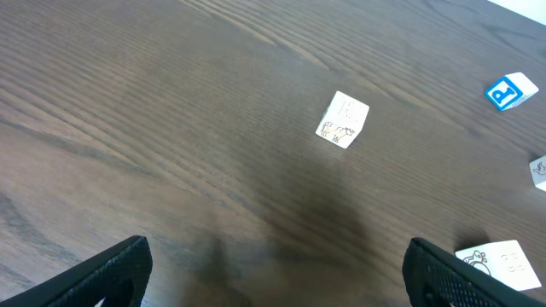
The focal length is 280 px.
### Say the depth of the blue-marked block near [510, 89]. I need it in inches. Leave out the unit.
11.9

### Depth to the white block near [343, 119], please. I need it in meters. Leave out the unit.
0.217

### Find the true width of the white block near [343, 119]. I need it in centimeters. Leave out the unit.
3.1

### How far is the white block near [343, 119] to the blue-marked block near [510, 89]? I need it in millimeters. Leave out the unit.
228

